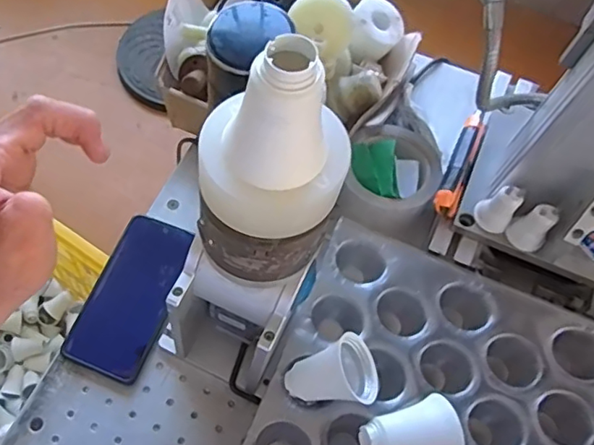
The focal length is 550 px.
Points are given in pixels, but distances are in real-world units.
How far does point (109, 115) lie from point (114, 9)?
0.671 metres

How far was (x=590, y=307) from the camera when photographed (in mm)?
546

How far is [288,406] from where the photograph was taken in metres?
0.445

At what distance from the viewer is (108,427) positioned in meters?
0.459

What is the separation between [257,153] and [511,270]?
0.401 metres

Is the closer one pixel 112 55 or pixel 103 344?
pixel 103 344

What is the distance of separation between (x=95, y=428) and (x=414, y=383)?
277 millimetres

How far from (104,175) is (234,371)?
1.560 metres

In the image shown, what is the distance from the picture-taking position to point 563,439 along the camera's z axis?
502 millimetres

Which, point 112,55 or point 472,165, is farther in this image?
point 112,55

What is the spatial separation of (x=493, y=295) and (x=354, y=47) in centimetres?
29.6

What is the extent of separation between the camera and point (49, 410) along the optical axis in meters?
0.458

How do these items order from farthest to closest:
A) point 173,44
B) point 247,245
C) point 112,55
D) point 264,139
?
1. point 112,55
2. point 173,44
3. point 247,245
4. point 264,139

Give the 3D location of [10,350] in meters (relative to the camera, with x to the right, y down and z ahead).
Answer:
(-0.620, 0.277, 1.098)

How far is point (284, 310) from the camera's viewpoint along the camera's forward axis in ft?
1.228

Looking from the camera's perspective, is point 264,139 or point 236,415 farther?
point 236,415

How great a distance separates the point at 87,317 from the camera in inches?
19.47

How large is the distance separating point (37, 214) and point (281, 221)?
4.83 inches

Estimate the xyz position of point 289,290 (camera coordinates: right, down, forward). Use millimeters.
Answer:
(-6, 45, 370)

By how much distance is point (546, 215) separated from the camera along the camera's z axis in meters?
0.525

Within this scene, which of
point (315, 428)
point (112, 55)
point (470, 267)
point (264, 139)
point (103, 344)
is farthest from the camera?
point (112, 55)

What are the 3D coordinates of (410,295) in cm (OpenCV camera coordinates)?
(9.6, 6.5, 50.5)

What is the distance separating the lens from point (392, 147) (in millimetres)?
555
